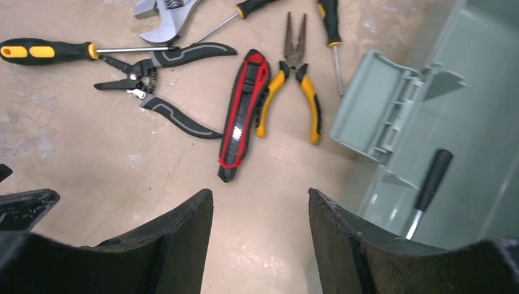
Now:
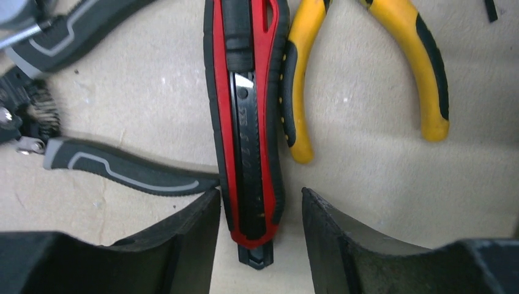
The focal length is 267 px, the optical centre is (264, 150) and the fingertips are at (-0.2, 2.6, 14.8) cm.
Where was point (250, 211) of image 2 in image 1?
[231, 150]
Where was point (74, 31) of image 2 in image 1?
[183, 55]
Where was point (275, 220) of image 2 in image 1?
[241, 157]
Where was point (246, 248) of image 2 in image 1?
[223, 168]
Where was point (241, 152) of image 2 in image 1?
[236, 124]
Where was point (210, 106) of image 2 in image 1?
[229, 102]
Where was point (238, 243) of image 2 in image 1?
[220, 164]
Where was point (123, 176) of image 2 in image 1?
[177, 120]
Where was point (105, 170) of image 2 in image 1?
[170, 115]
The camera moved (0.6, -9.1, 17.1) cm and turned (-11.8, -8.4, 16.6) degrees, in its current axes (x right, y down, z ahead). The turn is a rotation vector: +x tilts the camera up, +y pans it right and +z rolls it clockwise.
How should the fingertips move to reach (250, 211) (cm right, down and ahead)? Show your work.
Same point in image 1: (231, 150)
Lens distortion: small
Without the rotation = (231, 150) rotated by (11.8, 8.4, -16.6) degrees = (263, 99)
Parallax in y = 99 − 211 = -112 px
Pixels from centre = 99 − 150 = -51 px
Depth = (focal length × move down − pixels from centre × move ahead) / parallax = (267 × (-9.1) − (-51) × 17.1) / (-112) = (-2429.7 − (-872.1)) / (-112) = -1557.6 / (-112) = 13.9 cm
Right of the camera = (x − centre x) × depth / focal length = (250 − 264) × 13.9 / 267 = -0.7 cm
Down from the camera = (y − centre y) × depth / focal length = (211 − 150) × 13.9 / 267 = 3.2 cm
Offset = (right, down, depth) − fingertips = (-0.7, 3.2, 13.9) − (-0.2, 2.6, 14.8) = (-0.5, 0.6, -0.9) cm
Between the fingers? yes
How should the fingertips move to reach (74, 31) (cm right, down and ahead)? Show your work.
Same point in image 1: (183, 55)
Lens distortion: small
Without the rotation = (183, 55) rotated by (11.8, 8.4, -16.6) degrees = (186, 18)
Parallax in x = 186 − 74 = 112 px
Pixels from centre = 186 − 264 = -78 px
Depth = (focal length × move right − pixels from centre × move ahead) / parallax = (267 × 0.6 − (-78) × 17.1) / 112 = (160.2 − (-1333.8)) / 112 = 1494 / 112 = 13.3 cm
Right of the camera ≈ -9.6 cm
Down from the camera ≈ -6.0 cm
Offset = (right, down, depth) − fingertips = (-9.6, -6.0, 13.3) − (-0.2, 2.6, 14.8) = (-9.4, -8.6, -1.5) cm
Between the fingers? no
